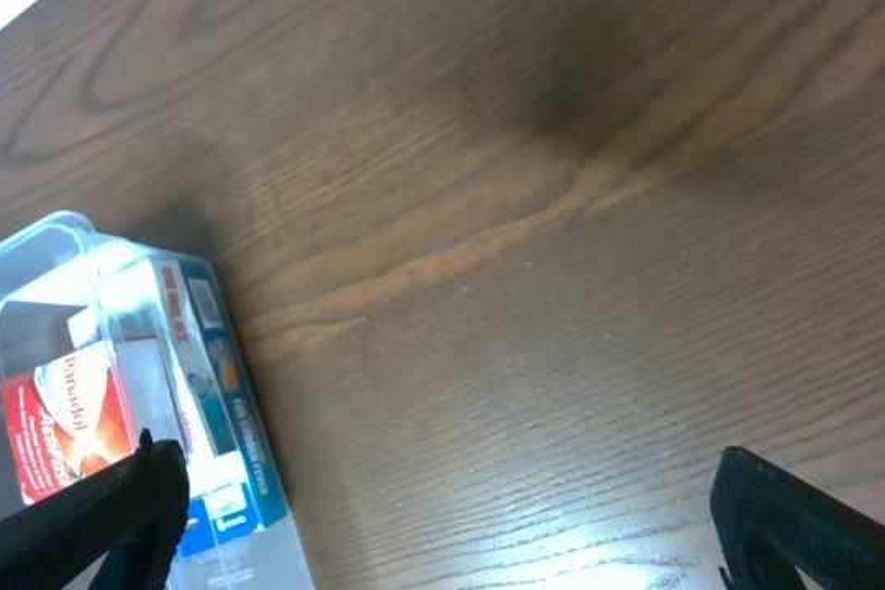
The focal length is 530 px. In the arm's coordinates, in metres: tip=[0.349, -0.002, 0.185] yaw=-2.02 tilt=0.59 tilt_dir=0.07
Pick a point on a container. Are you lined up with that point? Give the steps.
Container: pixel (48, 295)
Where the gripper would land: (566, 385)
Error right in the image ≈ -0.304 m
Error up in the image ≈ 0.046 m
Image right, in the arm's axes = (cos(yaw), sin(yaw)) = (cos(-2.02), sin(-2.02)) = (-0.434, -0.901)
Image up, in the arm's axes = (-sin(yaw), cos(yaw)) = (0.901, -0.434)
Move = error right * image right + error up * image up = -0.304 * (-0.434, -0.901) + 0.046 * (0.901, -0.434) = (0.173, 0.254) m
Goal = tip + move = (0.349, -0.002) + (0.173, 0.254) = (0.522, 0.252) m
Length of the move = sqrt(0.173^2 + 0.254^2) = 0.307 m
Lined up (within 0.02 m)? 0.307 >= 0.02, so no
